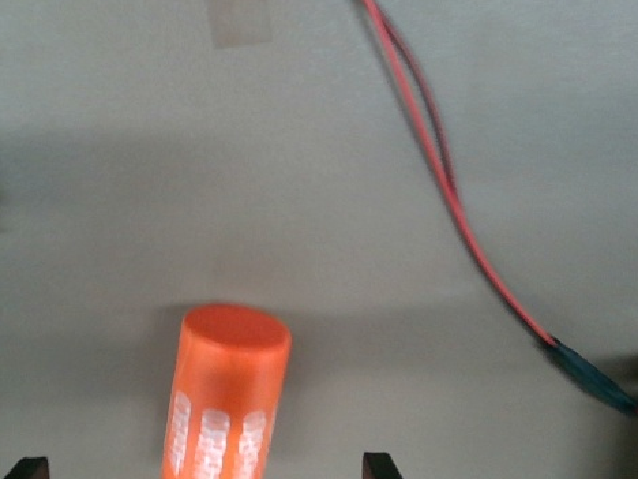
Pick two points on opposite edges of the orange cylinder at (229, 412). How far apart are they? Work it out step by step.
Real size: about 4.3 cm
Edge pixels: (171, 403), (273, 420)
Size in the image = sqrt((273 - 171)^2 + (420 - 403)^2) = 103 px
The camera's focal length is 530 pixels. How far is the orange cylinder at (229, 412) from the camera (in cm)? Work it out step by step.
Distance from the camera = focal length * real size / size in the image = 530 * 4.3 / 103 = 22.1 cm
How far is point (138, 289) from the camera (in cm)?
24.1
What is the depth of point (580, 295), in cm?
24.2
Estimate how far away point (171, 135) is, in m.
0.220
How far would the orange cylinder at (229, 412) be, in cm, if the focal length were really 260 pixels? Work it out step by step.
Distance from the camera = focal length * real size / size in the image = 260 * 4.3 / 103 = 10.9 cm
